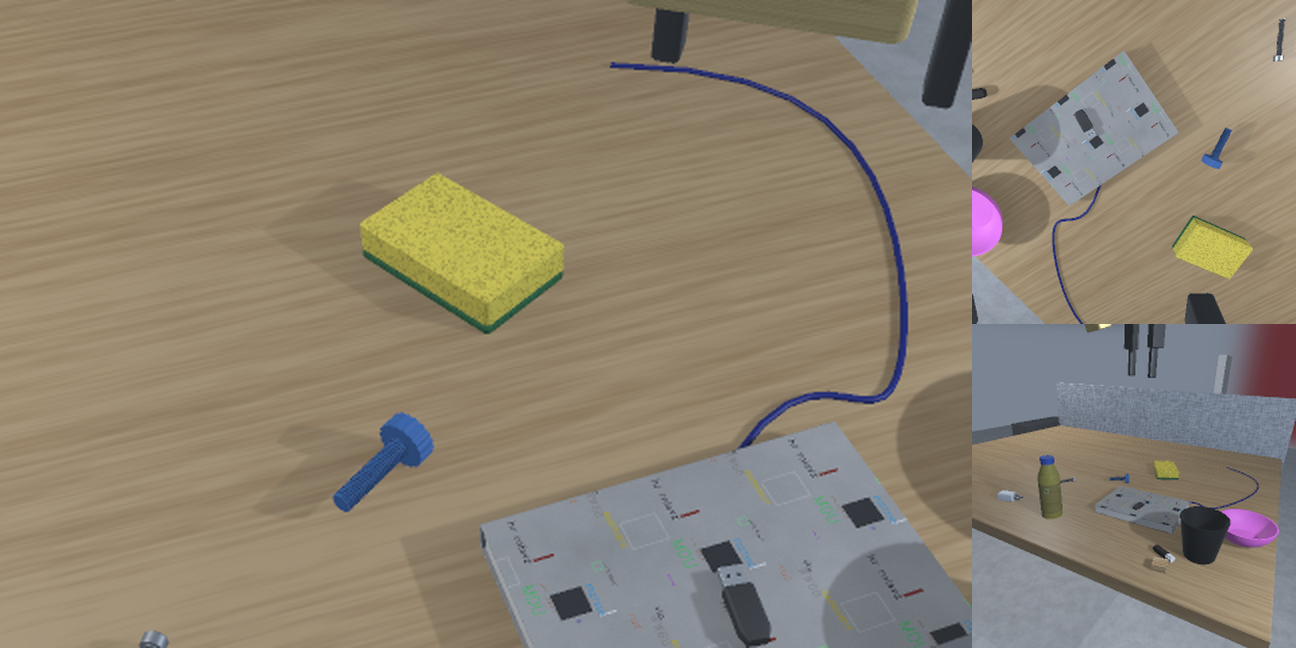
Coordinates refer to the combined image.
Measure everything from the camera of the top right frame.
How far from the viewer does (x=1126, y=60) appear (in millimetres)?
342

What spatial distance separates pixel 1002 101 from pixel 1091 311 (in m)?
0.418

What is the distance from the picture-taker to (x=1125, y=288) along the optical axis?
50.8 centimetres

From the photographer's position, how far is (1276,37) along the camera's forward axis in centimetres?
37.2

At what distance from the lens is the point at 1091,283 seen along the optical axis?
496 millimetres

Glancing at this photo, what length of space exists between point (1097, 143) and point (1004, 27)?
200 mm

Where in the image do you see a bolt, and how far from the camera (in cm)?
[1217,149], 40.4 cm

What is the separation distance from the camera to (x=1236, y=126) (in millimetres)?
414

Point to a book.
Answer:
(1113, 123)

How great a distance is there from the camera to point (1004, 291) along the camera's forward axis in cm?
146.0

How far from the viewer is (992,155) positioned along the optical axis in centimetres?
38.8

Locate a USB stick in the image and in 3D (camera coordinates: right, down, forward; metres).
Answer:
[1084, 123], at (-0.069, -0.054, 0.358)

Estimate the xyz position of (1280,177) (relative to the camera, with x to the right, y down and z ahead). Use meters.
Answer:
(0.232, 0.023, 0.454)

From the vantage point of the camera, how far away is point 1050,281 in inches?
19.10

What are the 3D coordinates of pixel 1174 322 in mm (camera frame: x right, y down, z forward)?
(76, 311, 550)
